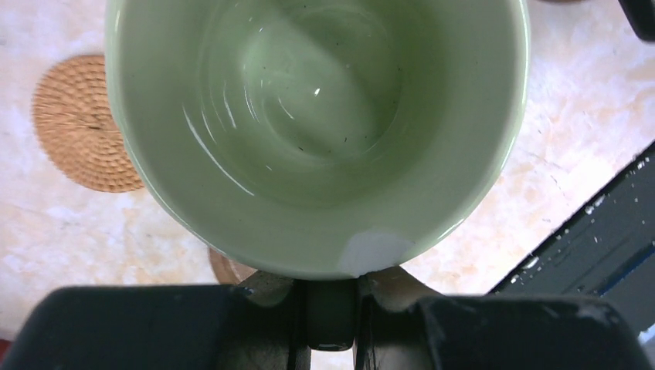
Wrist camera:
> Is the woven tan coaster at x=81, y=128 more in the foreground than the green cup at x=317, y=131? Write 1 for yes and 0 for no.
0
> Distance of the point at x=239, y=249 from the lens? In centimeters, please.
approximately 9 centimeters
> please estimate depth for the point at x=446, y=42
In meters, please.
approximately 0.10 meters
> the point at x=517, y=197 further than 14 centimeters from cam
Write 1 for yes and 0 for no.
1
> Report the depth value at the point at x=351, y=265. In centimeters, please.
approximately 9 centimeters
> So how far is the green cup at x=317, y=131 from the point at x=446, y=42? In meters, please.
approximately 0.07 meters
